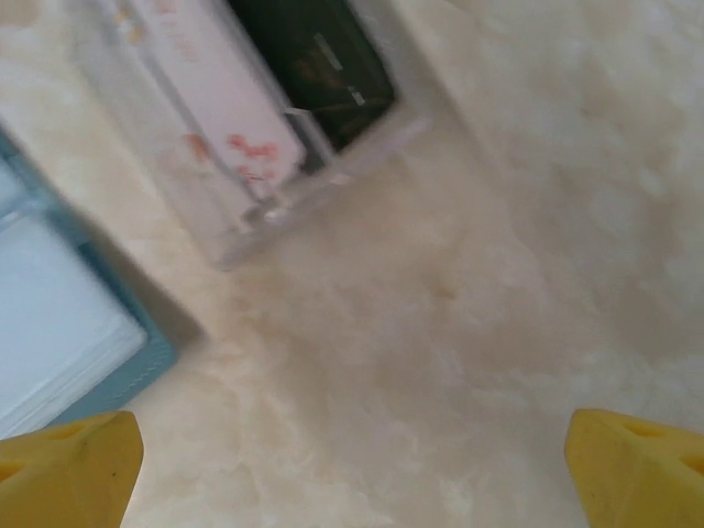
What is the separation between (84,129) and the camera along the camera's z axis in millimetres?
170

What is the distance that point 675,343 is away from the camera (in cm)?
22.8

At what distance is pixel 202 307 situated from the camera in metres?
0.177

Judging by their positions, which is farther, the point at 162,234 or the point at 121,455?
the point at 162,234

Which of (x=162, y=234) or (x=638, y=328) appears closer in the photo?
(x=162, y=234)

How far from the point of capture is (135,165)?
0.173 m

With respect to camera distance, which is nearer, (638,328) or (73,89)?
(73,89)

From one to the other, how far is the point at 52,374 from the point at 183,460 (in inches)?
2.38

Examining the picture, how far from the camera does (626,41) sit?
22.6cm

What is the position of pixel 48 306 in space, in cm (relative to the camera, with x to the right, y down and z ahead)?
(-11.7, 1.5, 16.5)

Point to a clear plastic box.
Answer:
(259, 121)

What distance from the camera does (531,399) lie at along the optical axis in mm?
209

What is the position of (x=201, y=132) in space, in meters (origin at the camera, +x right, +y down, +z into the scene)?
(-0.053, -0.048, 0.153)

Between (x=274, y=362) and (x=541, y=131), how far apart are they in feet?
0.556

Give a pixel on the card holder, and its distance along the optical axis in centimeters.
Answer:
(66, 341), 16.6 centimeters

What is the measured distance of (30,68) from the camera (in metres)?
0.166

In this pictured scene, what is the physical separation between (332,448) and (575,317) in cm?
13.5

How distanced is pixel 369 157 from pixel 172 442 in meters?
0.136

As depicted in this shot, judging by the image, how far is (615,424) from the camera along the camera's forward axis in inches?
3.17
